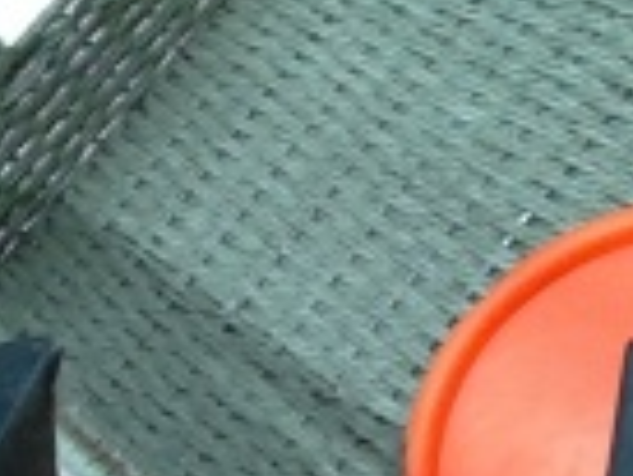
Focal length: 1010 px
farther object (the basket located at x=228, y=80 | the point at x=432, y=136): basket located at x=228, y=80
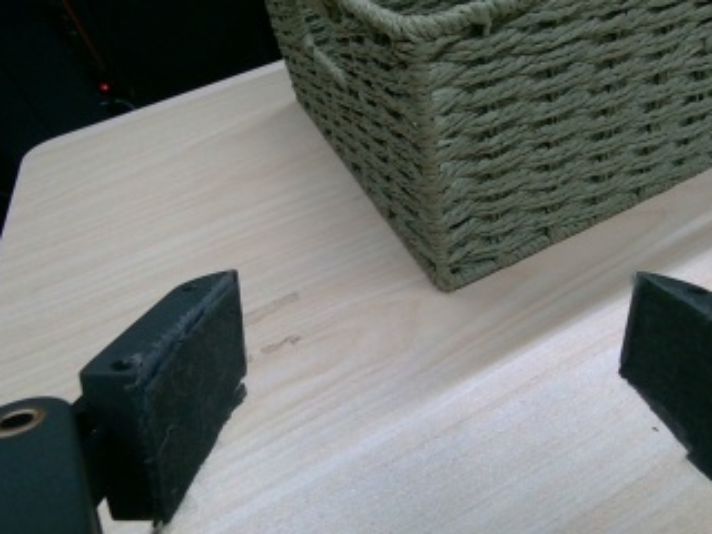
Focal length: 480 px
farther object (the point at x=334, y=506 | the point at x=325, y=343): point at x=325, y=343
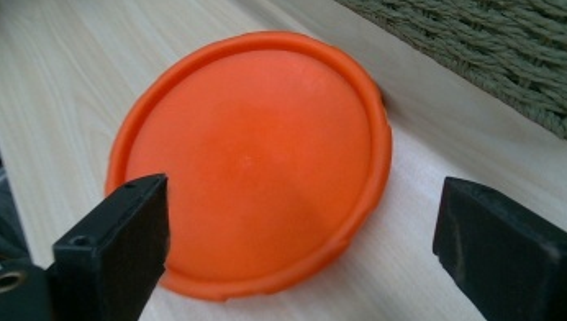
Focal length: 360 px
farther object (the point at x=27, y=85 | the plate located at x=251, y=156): point at x=27, y=85
